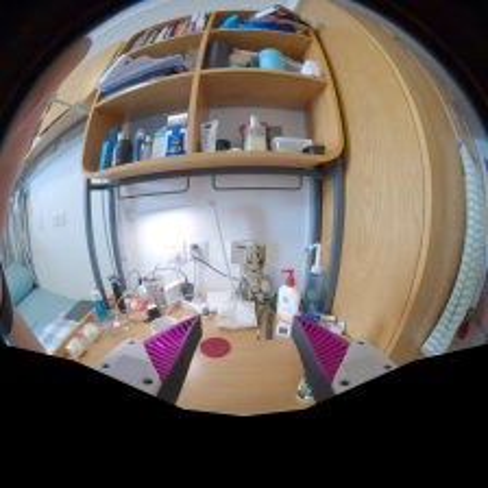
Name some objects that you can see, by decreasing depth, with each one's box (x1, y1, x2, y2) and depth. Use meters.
- robot figurine: [240, 244, 272, 307]; 0.668 m
- blue pump bottle: [303, 244, 325, 322]; 0.644 m
- white plastic container: [277, 270, 301, 338]; 0.561 m
- blue cylindrical container: [89, 290, 109, 320]; 0.503 m
- red round coaster: [200, 338, 231, 357]; 0.494 m
- white cup: [150, 316, 179, 335]; 0.477 m
- wooden shelf: [85, 150, 327, 179]; 0.454 m
- wooden shelf: [200, 68, 327, 109]; 0.447 m
- white plastic container: [272, 137, 314, 152]; 0.438 m
- white plastic container: [244, 115, 268, 150]; 0.436 m

